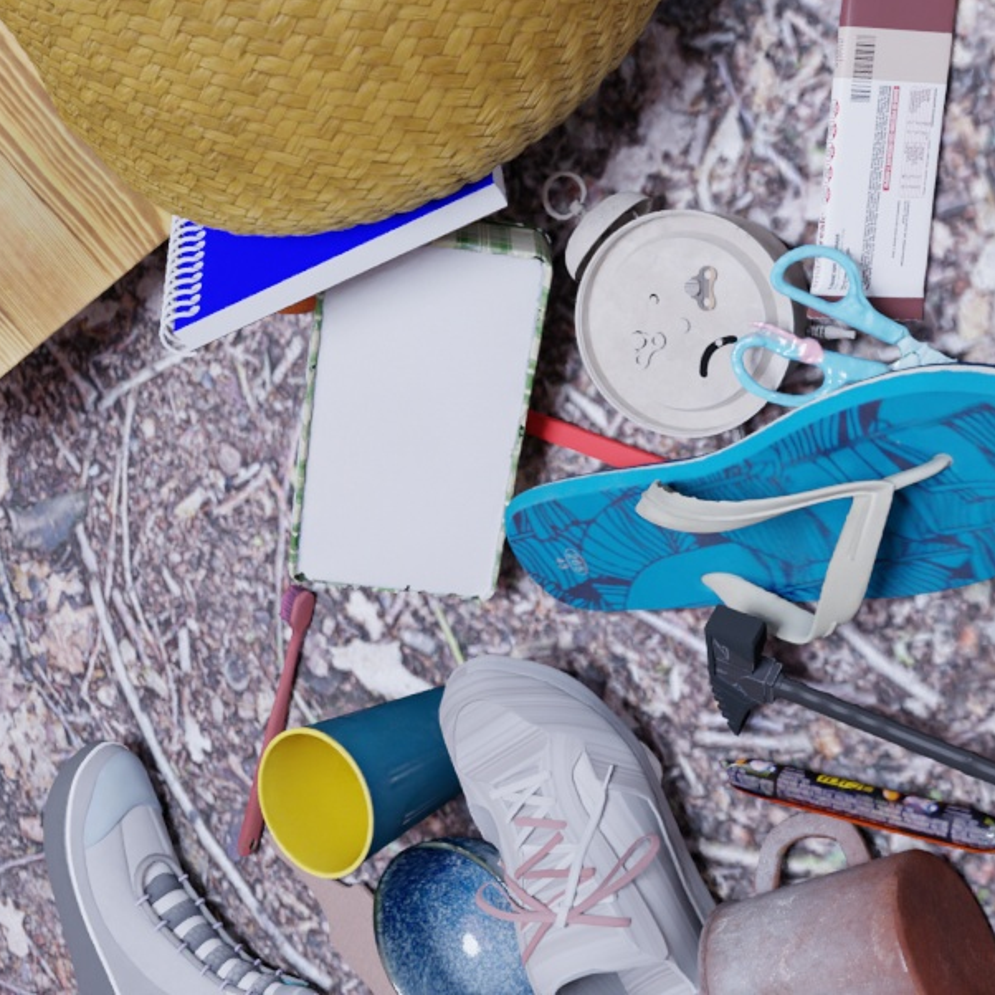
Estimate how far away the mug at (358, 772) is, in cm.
81.8
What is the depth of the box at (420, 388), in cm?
77.2
